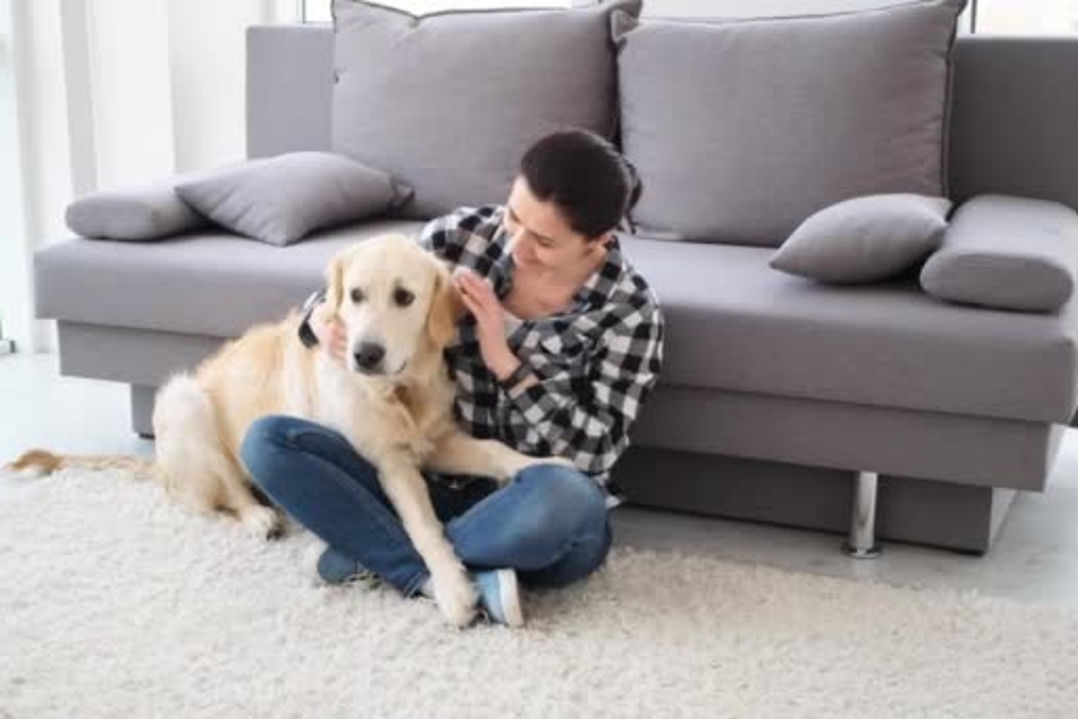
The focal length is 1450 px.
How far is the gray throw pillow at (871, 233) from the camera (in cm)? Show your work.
Edge pixels: (773, 253), (944, 232)
Real span ≈ 32.7 cm
Span in the image = √((944 − 773)² + (253 − 232)²) = 172 px
Distance from the camera = focal length × real span ÷ span in the image = 1450 × 32.7 ÷ 172 = 275.7 cm
